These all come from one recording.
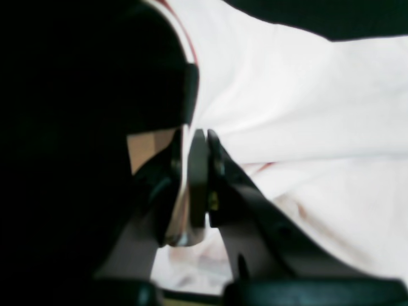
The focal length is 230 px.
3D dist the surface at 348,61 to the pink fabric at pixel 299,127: 2 in
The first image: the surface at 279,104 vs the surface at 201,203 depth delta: 2 in
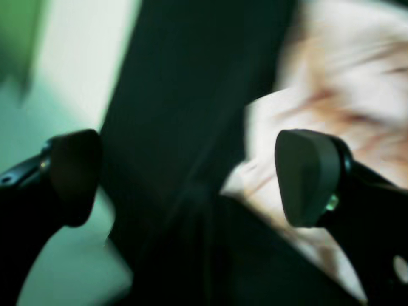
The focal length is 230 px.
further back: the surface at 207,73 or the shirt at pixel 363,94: the surface at 207,73
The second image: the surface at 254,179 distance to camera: 10 in
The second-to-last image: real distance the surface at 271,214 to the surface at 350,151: 5 in
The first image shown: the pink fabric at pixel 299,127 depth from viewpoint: 6 in
